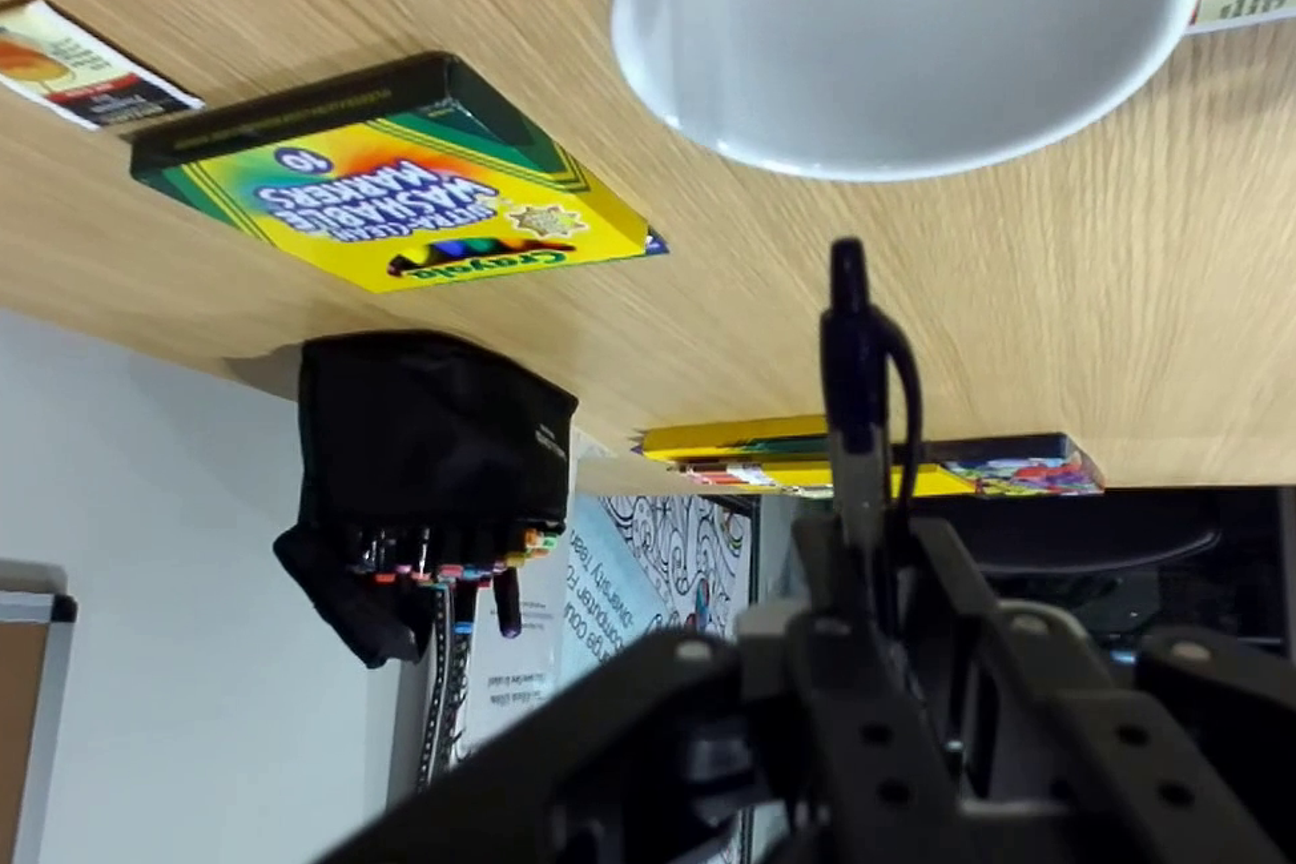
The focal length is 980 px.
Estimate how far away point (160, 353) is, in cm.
69.3
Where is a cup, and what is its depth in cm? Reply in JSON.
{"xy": [897, 89], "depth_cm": 19.9}
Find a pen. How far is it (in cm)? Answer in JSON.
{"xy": [856, 384], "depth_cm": 14.4}
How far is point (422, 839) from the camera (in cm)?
8.9
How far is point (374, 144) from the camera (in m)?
0.35
